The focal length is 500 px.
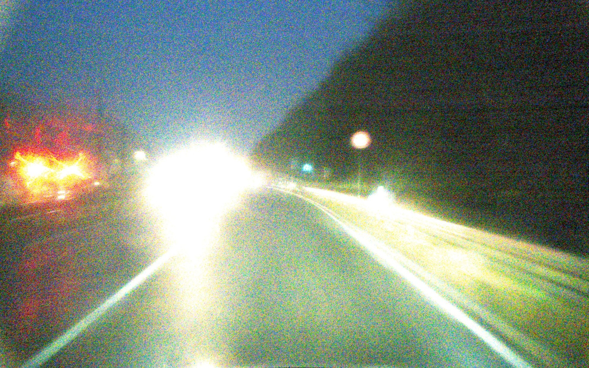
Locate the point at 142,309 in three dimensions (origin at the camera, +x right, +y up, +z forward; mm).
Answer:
(-1828, -1424, 5757)

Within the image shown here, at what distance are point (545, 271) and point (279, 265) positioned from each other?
441cm

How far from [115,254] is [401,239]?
20.2ft

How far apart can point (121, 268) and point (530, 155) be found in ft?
41.4

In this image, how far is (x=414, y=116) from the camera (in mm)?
18869

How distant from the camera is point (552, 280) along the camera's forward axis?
18.0ft

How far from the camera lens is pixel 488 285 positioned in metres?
6.23

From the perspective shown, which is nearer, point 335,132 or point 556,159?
point 556,159

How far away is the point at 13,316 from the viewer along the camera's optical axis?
5.56 m

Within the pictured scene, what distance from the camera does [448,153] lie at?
2249cm

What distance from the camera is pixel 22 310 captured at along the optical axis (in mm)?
5850

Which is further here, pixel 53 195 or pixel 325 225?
pixel 325 225

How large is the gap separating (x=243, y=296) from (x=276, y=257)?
3.20 m

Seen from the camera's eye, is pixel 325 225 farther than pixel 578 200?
Yes

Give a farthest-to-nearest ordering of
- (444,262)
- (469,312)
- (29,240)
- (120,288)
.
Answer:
(29,240)
(444,262)
(120,288)
(469,312)

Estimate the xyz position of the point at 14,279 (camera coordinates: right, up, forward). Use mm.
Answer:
(-4324, -1429, 7518)

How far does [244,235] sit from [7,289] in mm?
7296

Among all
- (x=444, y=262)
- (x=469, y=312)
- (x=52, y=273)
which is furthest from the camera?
(x=52, y=273)

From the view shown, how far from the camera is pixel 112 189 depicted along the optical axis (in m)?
49.2

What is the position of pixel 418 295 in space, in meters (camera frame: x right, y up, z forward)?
(1.62, -1.49, 6.76)

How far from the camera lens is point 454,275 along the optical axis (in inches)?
278

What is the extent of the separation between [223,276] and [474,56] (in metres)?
9.82

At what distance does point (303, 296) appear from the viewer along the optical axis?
6.83 m
